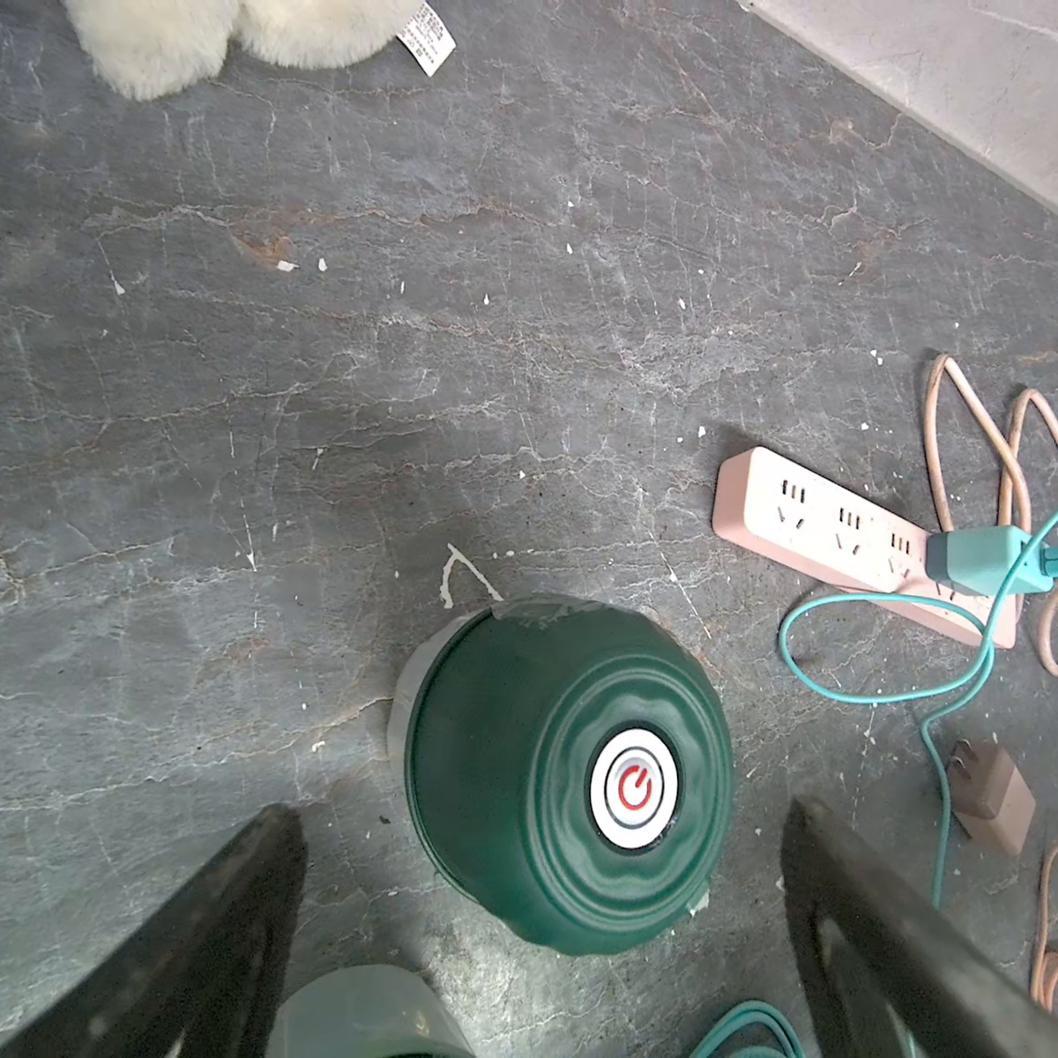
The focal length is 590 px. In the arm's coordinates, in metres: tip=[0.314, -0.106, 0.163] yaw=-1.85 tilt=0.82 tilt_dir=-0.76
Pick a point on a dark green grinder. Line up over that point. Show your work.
Dark green grinder: pixel (558, 740)
Where the gripper would land: (421, 767)
Gap right in the picture ≈ 0.021 m
Gap up in the picture ≈ 0.009 m
Picture right, in the arm's axes = (cos(yaw), sin(yaw)) = (cos(-1.85), sin(-1.85)) = (-0.276, -0.961)
Picture up, in the arm's axes = (-sin(yaw), cos(yaw)) = (0.961, -0.276)
Move = gap right × picture right + gap up × picture up = 0.021 × (-0.276, -0.961) + 0.009 × (0.961, -0.276) = (0.003, -0.023) m
Goal = tip + move = (0.314, -0.106) + (0.003, -0.023) = (0.317, -0.129) m
Length of the move = √(0.003² + (-0.023)²) = 0.023 m
Lined up to begin with (within 0.02 m)? 0.023 ≥ 0.02, so no
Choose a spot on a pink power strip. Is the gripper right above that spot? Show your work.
Pink power strip: pixel (800, 519)
Where the gripper would land: (421, 767)
Gap right in the picture ≈ 0.206 m
Gap up in the picture ≈ 0.090 m
Picture right, in the arm's axes = (cos(yaw), sin(yaw)) = (cos(-1.85), sin(-1.85)) = (-0.276, -0.961)
Picture up, in the arm's axes = (-sin(yaw), cos(yaw)) = (0.961, -0.276)
Move = gap right × picture right + gap up × picture up = 0.206 × (-0.276, -0.961) + 0.090 × (0.961, -0.276) = (0.030, -0.223) m
Goal = tip + move = (0.314, -0.106) + (0.030, -0.223) = (0.344, -0.329) m
Length of the move = √(0.030² + (-0.223)²) = 0.225 m
Lined up (within 0.02 m)? 0.225 ≥ 0.02, so no
